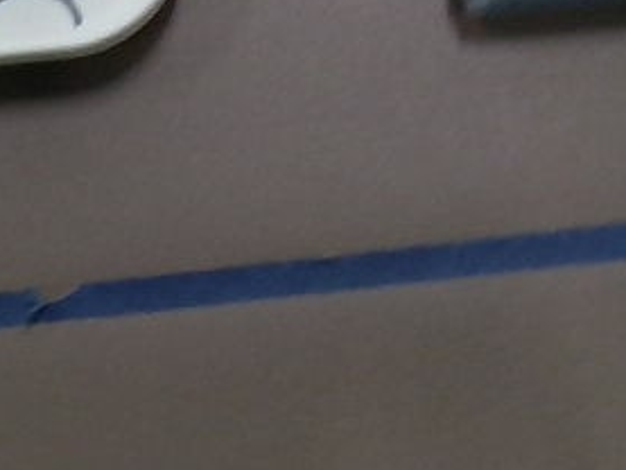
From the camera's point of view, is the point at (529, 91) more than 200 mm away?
Yes

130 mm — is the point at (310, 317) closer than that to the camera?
No

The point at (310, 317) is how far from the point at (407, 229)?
About 35 mm, straight-line.

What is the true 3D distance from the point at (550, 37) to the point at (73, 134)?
That's roughly 131 mm.

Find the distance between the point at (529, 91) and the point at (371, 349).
It's about 81 mm.

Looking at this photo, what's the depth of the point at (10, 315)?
I'd estimate 277 mm.

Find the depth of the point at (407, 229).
About 284 mm from the camera.

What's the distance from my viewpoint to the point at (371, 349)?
The depth is 278 mm.

